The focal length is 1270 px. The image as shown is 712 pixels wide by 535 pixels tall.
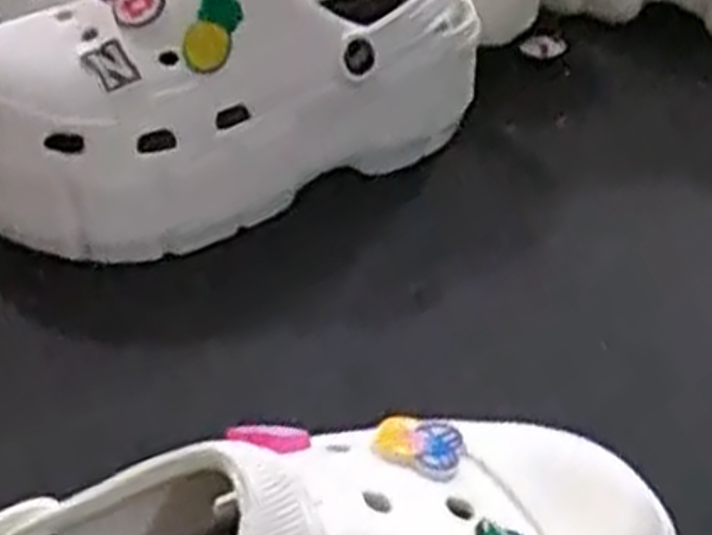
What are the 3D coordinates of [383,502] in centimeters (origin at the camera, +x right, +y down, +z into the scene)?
(0.7, 6.0, 32.7)

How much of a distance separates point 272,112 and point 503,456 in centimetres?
22.7

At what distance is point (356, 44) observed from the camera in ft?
1.781

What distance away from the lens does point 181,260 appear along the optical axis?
0.557 meters

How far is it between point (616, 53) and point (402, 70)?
0.177 metres

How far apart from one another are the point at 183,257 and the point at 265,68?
93 millimetres

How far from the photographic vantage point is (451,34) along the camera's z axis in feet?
1.901

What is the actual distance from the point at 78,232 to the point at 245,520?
0.274 metres

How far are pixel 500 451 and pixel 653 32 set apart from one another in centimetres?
42.2

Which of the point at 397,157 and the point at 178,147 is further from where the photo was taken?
the point at 397,157

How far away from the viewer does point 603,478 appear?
0.354 meters

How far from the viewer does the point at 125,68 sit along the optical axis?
1.711ft

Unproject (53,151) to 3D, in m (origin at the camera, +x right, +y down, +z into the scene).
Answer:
(-0.123, -0.048, 0.521)

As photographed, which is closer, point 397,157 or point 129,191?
point 129,191

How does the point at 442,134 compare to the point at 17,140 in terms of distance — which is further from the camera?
the point at 442,134

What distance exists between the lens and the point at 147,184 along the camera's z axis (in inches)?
20.84

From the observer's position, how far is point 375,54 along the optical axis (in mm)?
552

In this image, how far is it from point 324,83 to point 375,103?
1.28 inches

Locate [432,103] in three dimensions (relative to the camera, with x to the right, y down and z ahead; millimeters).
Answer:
(36, -76, 587)

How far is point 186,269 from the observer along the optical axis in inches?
21.95

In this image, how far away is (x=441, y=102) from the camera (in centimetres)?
58.9
